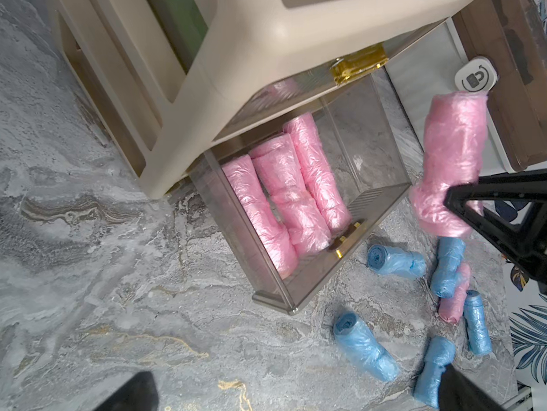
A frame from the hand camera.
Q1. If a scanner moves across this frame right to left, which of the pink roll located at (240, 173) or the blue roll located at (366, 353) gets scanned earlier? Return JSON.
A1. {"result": "the blue roll"}

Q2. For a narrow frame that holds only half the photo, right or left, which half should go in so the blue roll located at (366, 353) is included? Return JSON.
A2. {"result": "right"}

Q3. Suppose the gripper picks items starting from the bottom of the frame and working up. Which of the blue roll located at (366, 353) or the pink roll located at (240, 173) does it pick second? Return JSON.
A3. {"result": "the pink roll"}

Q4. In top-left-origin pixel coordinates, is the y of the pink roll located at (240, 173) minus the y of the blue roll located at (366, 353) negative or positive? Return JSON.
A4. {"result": "negative"}

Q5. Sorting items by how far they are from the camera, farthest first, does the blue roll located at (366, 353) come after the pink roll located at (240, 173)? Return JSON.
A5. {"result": "no"}

